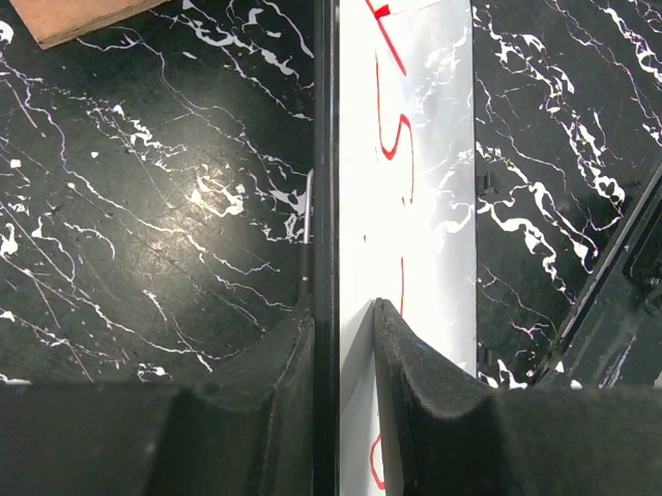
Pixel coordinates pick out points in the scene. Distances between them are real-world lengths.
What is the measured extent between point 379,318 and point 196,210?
249 millimetres

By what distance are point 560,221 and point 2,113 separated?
0.469 m

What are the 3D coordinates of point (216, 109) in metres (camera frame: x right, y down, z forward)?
(-0.087, -0.106, 0.346)

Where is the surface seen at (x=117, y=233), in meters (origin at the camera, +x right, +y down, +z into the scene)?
(-0.151, -0.010, 0.325)

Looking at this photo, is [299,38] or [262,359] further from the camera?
[299,38]

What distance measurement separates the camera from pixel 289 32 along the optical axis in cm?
36.4

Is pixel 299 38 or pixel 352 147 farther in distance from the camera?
pixel 299 38

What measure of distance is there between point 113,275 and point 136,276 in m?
0.015

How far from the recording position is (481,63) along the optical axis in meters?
0.414

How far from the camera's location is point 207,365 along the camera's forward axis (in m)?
0.337

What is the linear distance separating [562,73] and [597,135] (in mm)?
74

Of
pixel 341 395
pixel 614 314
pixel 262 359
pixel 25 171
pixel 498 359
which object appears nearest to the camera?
pixel 262 359

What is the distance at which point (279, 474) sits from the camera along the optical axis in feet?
0.240

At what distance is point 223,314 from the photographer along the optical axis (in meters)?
0.342

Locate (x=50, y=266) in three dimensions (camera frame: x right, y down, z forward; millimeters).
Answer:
(-191, 13, 313)

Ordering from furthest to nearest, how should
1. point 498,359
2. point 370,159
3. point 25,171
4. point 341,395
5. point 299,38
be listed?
point 498,359
point 299,38
point 25,171
point 370,159
point 341,395

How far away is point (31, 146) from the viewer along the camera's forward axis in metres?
0.313

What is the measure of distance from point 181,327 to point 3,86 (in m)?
0.202

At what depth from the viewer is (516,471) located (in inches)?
1.31

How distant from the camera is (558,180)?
0.433 m

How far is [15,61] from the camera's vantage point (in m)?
0.312

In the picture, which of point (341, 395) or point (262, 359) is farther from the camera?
point (341, 395)

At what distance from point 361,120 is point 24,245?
0.917ft
